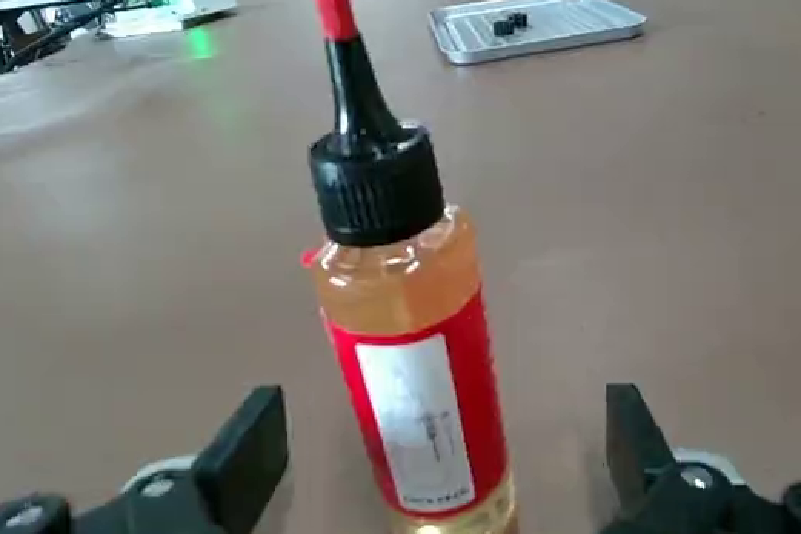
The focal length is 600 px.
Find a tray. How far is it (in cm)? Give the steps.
Location: (571, 17)
Edge pixels: (437, 38), (627, 8)
Size in the image = √((627 − 437)² + (38 − 8)²) = 192 px
Real size ≈ 19.9 cm
Distance = focal length × real size ÷ size in the image = 600 × 19.9 ÷ 192 = 62.2 cm
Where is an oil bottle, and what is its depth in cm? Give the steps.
Location: (394, 268)
Edge pixels: (315, 276), (473, 252)
Size in the image = √((473 − 315)² + (276 − 252)²) = 160 px
Real size ≈ 2.9 cm
Distance = focal length × real size ÷ size in the image = 600 × 2.9 ÷ 160 = 10.9 cm
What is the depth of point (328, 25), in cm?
9.7
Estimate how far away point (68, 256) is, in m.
0.31
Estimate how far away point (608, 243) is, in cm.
25.2
